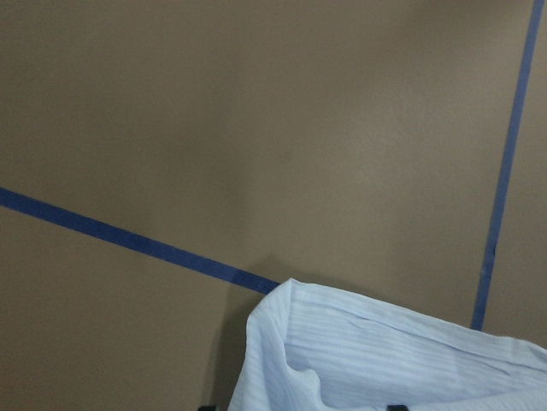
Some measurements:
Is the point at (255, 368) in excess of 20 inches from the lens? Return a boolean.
false
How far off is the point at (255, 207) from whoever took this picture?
10.5 inches
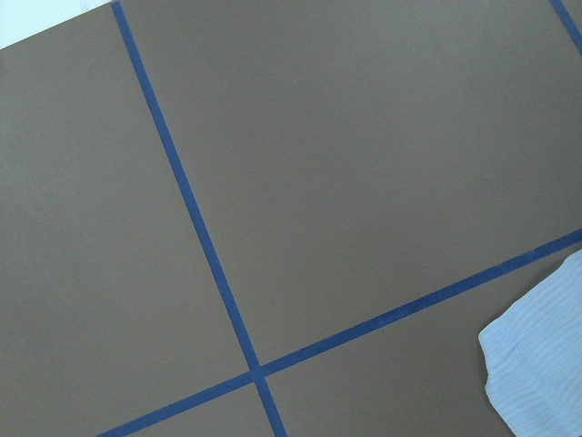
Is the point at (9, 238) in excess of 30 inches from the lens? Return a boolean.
false
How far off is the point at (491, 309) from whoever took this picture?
14.6 inches
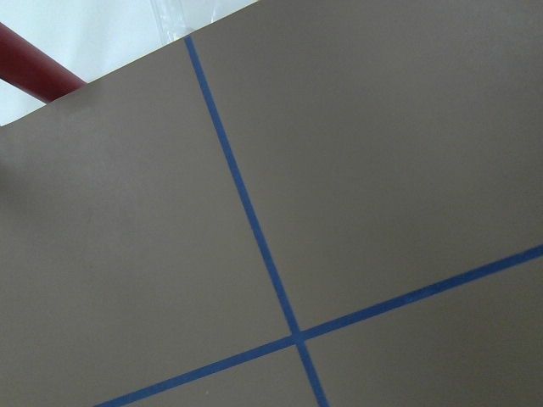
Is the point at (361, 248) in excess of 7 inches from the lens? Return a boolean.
true
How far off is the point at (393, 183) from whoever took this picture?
16.3 inches
